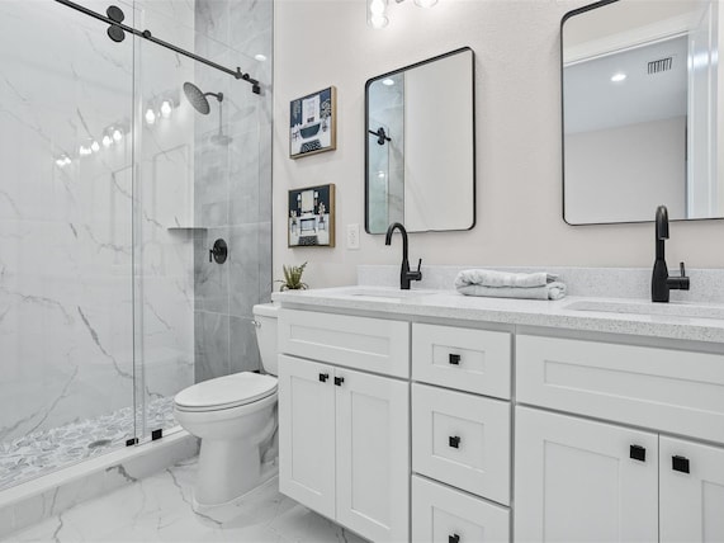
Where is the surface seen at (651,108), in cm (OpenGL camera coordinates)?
(88, 50, -127)

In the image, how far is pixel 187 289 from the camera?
248 centimetres

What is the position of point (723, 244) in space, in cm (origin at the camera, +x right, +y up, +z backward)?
(102, 8, -117)

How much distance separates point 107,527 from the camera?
1577 millimetres

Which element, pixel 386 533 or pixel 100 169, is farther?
pixel 100 169

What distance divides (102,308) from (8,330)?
0.38m

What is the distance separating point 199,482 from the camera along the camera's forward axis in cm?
172

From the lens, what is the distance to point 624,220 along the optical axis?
4.27 feet

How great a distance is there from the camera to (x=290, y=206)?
2.21 m

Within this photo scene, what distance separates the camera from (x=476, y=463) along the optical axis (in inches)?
42.0

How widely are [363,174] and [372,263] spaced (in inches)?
16.4

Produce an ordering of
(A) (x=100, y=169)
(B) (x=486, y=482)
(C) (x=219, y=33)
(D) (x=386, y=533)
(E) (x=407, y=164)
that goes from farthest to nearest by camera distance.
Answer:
(C) (x=219, y=33)
(A) (x=100, y=169)
(E) (x=407, y=164)
(D) (x=386, y=533)
(B) (x=486, y=482)

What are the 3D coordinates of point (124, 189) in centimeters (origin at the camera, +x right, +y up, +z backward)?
(-120, 41, -212)

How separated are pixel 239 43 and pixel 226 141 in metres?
0.62

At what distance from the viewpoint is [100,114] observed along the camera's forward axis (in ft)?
7.02

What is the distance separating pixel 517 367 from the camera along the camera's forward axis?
1.01m

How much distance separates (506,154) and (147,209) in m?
1.79

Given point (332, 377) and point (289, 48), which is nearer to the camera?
point (332, 377)

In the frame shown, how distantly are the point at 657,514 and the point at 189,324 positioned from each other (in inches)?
91.7

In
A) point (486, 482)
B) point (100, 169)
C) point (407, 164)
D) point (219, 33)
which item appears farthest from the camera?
point (219, 33)

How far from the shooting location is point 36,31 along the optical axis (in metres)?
2.05

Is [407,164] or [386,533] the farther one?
[407,164]

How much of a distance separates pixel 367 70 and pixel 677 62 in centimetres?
119
